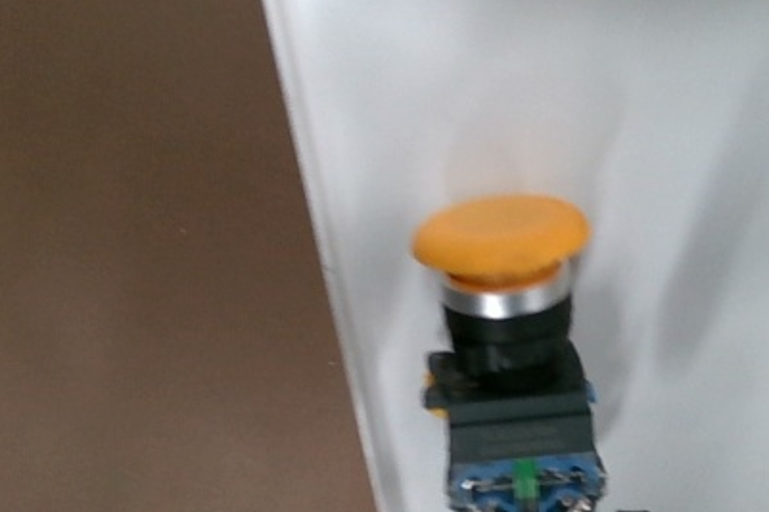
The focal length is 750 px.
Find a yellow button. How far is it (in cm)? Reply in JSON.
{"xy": [505, 240], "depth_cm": 16.0}
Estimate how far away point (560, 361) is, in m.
0.17
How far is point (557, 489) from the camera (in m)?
0.17
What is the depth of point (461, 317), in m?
0.17
